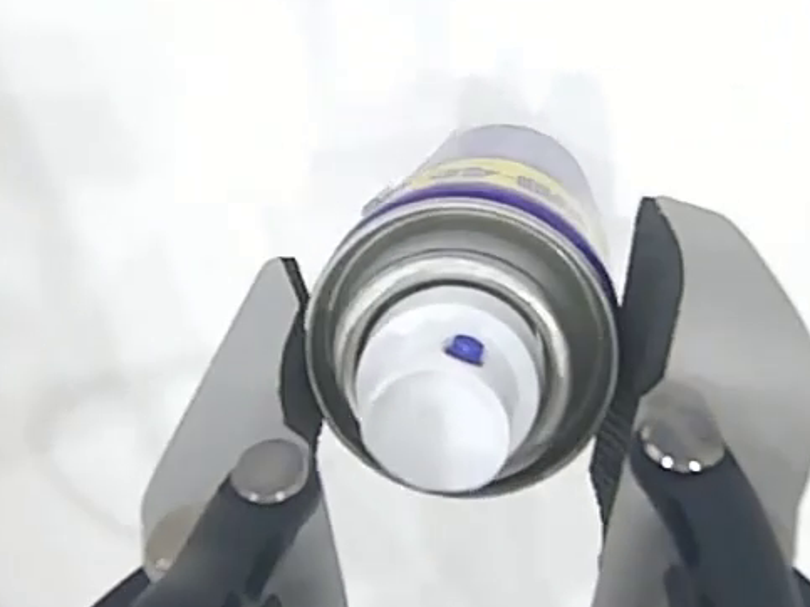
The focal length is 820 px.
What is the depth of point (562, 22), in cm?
19.3
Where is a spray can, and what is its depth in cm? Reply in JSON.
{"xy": [460, 319], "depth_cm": 9.0}
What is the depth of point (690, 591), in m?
0.074
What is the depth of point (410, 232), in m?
0.097
